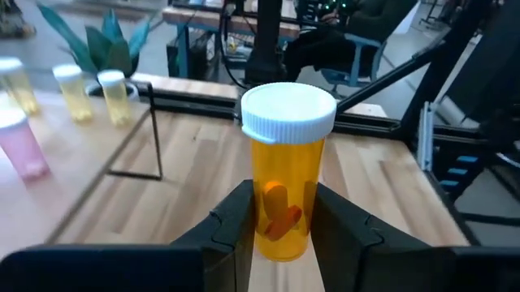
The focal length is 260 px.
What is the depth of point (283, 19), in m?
1.534
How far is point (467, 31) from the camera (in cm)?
48.4
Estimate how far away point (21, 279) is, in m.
0.035
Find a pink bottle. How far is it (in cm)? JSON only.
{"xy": [19, 144], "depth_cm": 22.3}
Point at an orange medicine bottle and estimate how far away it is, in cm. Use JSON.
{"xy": [288, 109], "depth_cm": 7.6}
